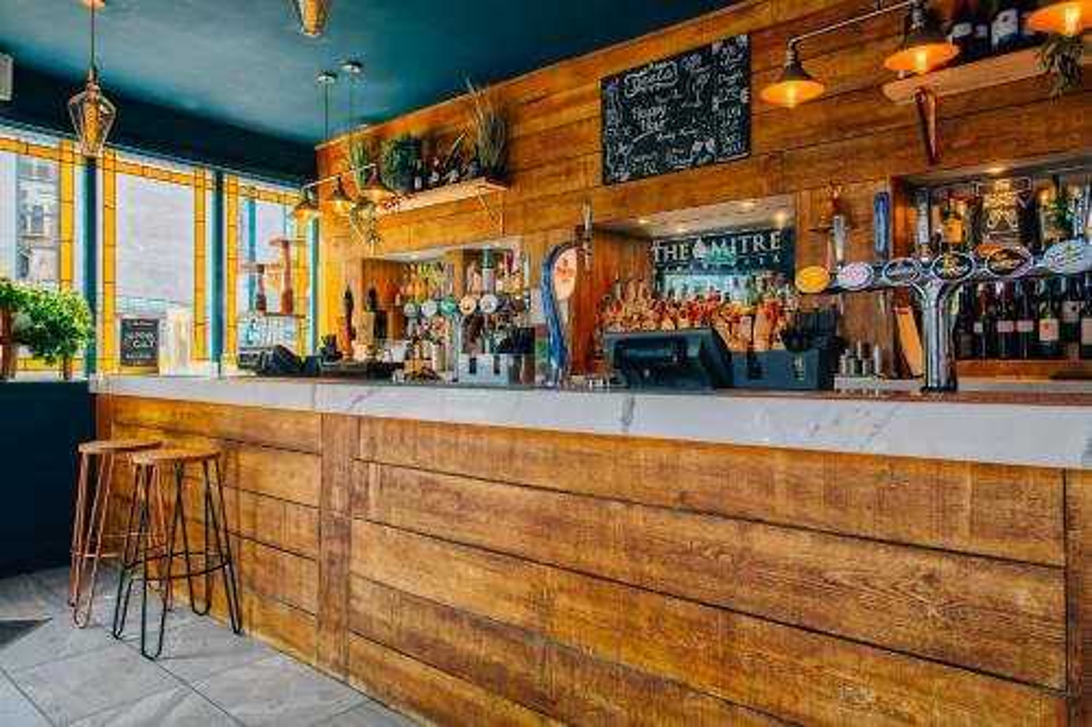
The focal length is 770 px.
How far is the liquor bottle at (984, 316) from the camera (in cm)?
336.3
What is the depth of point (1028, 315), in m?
3.248
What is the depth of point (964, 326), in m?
3.408
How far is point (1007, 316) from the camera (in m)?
3.301
